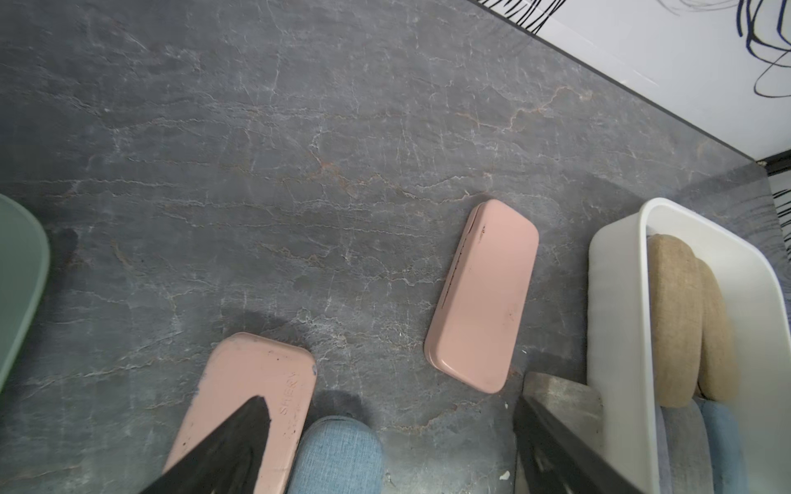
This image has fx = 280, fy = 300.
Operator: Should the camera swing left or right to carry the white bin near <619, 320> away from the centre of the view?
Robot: left
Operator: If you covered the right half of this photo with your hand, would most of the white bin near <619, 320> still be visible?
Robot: no
